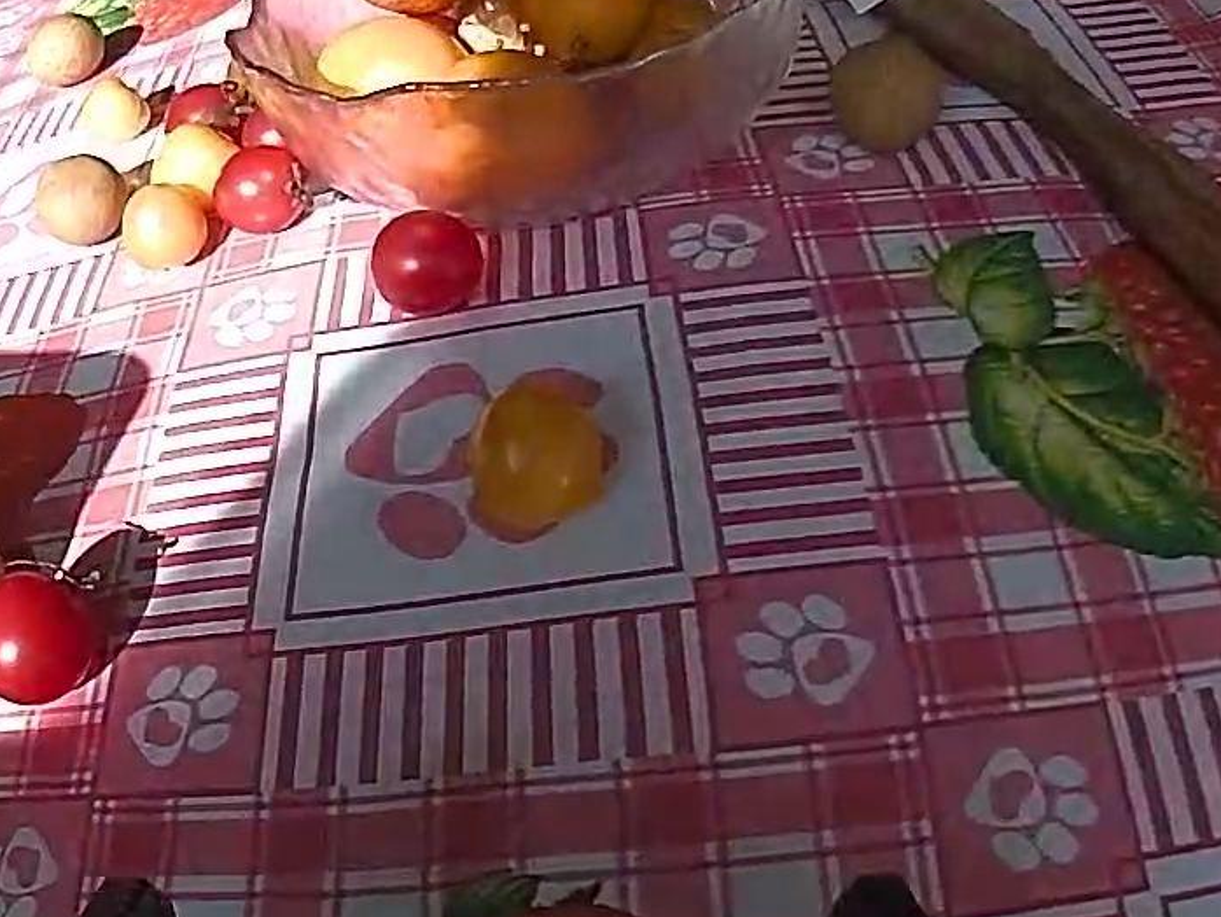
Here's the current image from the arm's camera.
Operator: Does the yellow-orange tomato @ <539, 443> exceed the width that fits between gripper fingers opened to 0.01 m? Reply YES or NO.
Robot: YES
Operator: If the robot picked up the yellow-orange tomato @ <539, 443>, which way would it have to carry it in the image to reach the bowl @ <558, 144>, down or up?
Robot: Up
